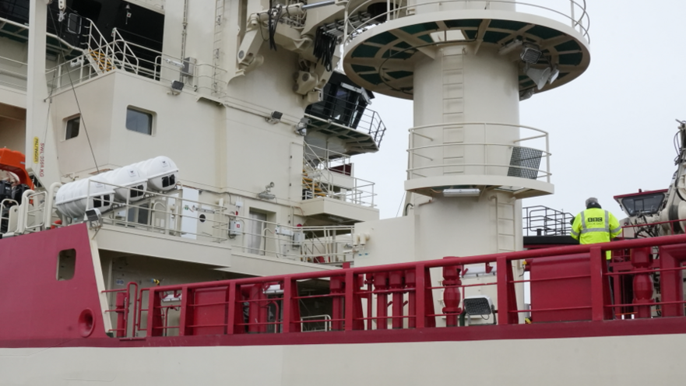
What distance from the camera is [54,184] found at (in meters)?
14.6

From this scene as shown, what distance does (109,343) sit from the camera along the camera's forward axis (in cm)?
1242

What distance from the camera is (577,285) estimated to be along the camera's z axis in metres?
8.56

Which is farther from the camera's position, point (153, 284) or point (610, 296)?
point (153, 284)

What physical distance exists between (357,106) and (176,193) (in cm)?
1124

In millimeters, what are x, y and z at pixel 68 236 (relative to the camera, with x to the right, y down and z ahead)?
(-4165, 656, 13384)

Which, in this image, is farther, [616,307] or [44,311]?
[44,311]

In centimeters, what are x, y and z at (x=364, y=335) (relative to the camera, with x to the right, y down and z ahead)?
(24, 155, 961)

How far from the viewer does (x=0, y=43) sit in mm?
21686

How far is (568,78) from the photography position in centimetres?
1451

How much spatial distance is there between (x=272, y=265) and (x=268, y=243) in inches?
68.0

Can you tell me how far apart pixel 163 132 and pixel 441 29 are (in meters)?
6.42

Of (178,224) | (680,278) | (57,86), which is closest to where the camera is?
(680,278)

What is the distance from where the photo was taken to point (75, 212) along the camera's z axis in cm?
1376

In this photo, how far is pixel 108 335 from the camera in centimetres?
1251

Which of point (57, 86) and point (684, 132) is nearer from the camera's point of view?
point (684, 132)

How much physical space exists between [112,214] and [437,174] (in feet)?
16.8

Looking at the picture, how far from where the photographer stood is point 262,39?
17985 mm

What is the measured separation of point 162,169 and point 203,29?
19.8 ft

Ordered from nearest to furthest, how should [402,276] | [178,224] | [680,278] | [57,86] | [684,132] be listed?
[680,278] < [402,276] < [684,132] < [178,224] < [57,86]

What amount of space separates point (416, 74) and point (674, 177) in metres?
4.23

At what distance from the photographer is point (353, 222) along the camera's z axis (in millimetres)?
19147

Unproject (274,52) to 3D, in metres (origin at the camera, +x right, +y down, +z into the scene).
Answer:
(-1.48, -3.03, 18.99)
